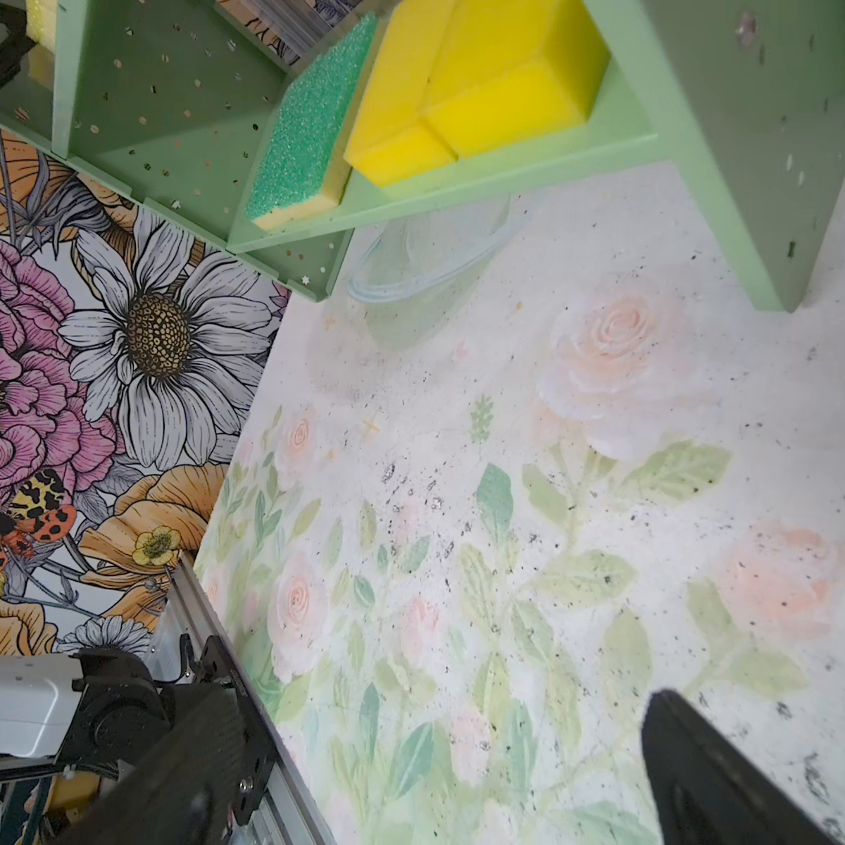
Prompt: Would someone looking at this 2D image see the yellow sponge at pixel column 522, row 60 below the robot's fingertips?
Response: no

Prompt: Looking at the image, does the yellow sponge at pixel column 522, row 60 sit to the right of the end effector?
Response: yes

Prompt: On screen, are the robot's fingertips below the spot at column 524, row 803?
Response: no

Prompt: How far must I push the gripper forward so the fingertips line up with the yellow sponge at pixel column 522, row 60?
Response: ~0.134 m

